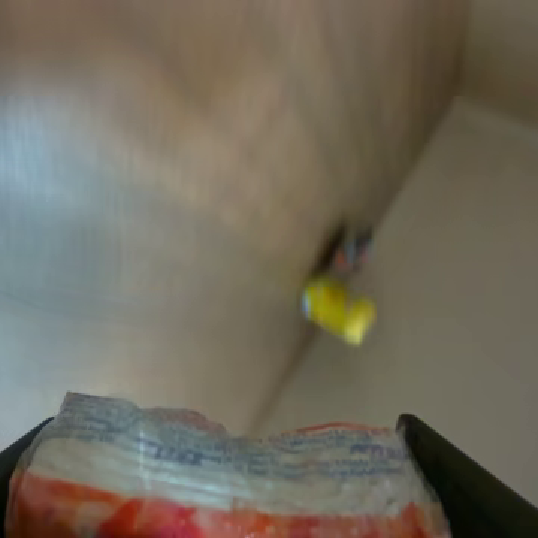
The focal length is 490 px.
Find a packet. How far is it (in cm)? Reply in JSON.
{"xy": [226, 477], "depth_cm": 7.0}
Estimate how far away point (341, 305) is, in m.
0.604
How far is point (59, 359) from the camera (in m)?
0.271
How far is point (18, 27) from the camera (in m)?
0.160
